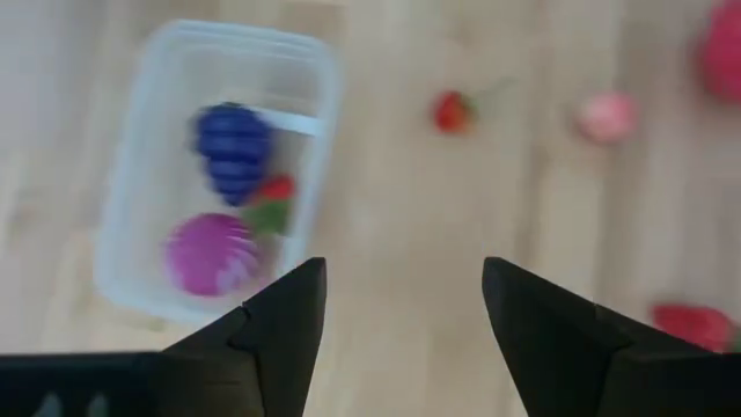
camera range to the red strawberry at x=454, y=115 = 0.24 meters.
